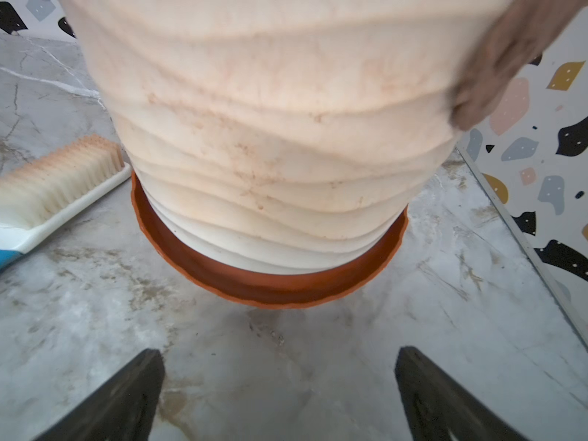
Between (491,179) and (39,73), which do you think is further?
(491,179)

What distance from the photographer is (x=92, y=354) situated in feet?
0.423

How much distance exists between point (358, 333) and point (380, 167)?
11.4cm

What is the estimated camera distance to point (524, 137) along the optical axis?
313mm

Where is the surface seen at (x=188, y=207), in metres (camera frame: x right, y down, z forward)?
(-0.045, -0.005, 0.101)

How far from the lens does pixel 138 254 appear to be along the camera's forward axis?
165mm

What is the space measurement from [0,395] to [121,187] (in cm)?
13.3

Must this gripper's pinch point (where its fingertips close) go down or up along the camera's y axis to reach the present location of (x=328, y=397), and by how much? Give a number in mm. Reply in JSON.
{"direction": "down", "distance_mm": 41}

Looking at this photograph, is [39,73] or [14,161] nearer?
[14,161]

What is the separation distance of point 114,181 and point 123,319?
10.3 cm

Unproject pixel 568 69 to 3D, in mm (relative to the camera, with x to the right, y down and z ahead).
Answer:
(287, -148, 275)

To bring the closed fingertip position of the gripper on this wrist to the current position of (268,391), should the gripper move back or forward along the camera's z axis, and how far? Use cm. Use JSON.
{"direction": "forward", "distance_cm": 3.9}

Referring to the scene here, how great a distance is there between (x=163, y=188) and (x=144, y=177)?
12 millimetres

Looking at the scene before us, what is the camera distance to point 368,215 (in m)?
0.108

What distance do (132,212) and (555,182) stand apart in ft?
1.365

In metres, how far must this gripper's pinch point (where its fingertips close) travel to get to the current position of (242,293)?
0.049

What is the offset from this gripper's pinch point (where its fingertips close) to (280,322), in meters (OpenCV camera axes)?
(-0.004, 0.010, 0.061)

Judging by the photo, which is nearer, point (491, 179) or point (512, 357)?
point (512, 357)

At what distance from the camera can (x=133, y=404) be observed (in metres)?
0.076

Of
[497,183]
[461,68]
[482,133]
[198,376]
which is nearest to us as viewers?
[461,68]

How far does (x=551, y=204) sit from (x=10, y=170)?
1.692ft

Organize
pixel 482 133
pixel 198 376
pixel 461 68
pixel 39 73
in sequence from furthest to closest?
pixel 482 133 → pixel 39 73 → pixel 198 376 → pixel 461 68

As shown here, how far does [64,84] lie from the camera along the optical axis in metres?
0.259

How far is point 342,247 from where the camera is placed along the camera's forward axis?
0.122 meters

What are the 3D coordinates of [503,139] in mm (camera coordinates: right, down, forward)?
(272, -99, 337)

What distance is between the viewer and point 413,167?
0.093 metres

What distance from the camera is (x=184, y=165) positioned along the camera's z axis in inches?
3.43
